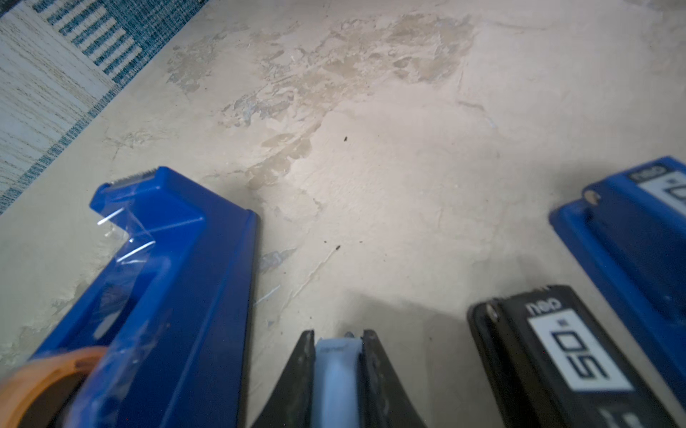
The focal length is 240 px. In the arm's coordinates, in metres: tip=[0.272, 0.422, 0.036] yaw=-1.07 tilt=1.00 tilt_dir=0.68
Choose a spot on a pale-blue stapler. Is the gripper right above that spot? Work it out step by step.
Pale-blue stapler: pixel (336, 382)
Going straight down, the gripper lands at: (336, 348)
Gap right in the picture ≈ 0.003 m
Gap up in the picture ≈ -0.010 m
Picture right, in the arm's axes = (cos(yaw), sin(yaw)) = (cos(-1.07), sin(-1.07)) = (0.480, -0.877)
Picture up, in the arm's axes = (-sin(yaw), cos(yaw)) = (0.877, 0.480)
Move = gap right × picture right + gap up × picture up = 0.003 × (0.480, -0.877) + (-0.010) × (0.877, 0.480) = (-0.007, -0.007) m
Target = tip + move = (0.272, 0.422) + (-0.007, -0.007) = (0.265, 0.415) m
Length of the move = √((-0.007)² + (-0.007)²) = 0.010 m
Lined up (within 0.02 m)? 0.010 < 0.02, so yes
